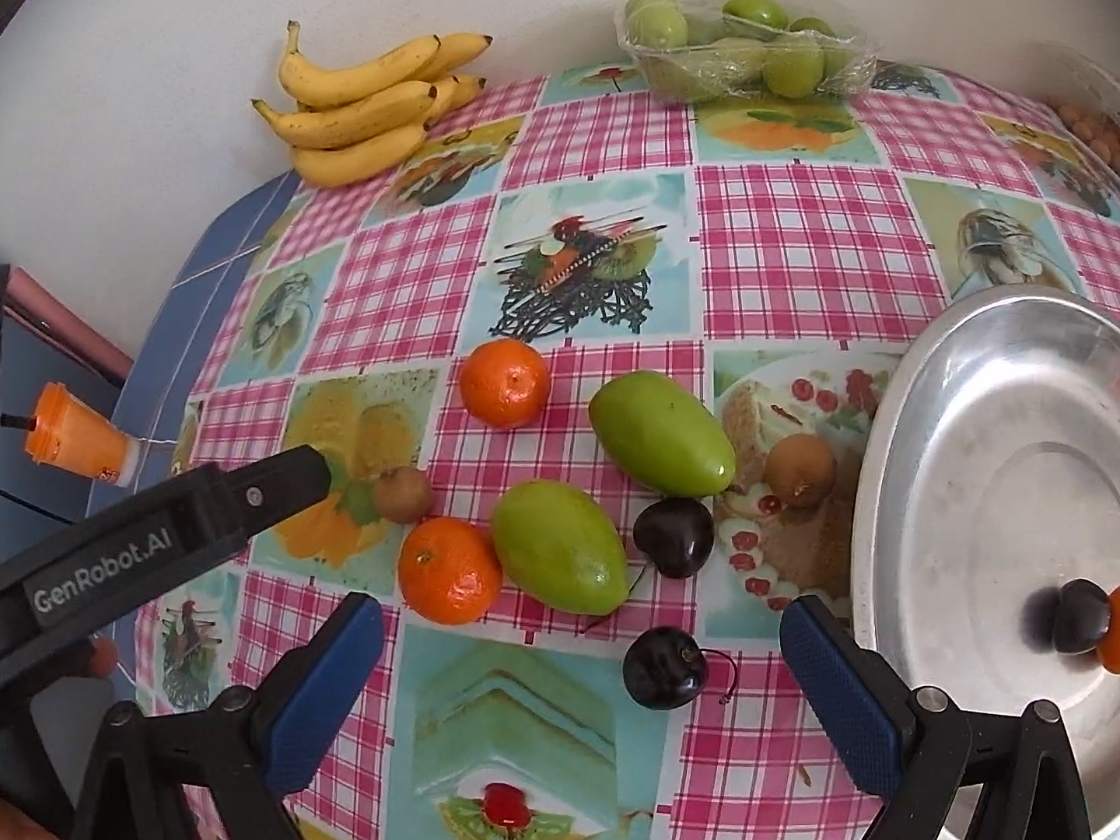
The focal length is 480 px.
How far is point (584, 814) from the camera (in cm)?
13.9
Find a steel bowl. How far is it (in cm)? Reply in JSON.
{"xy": [968, 506], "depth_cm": 13.8}
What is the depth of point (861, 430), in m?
0.163
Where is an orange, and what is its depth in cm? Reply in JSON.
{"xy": [450, 573], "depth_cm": 15.7}
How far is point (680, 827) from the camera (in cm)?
12.9
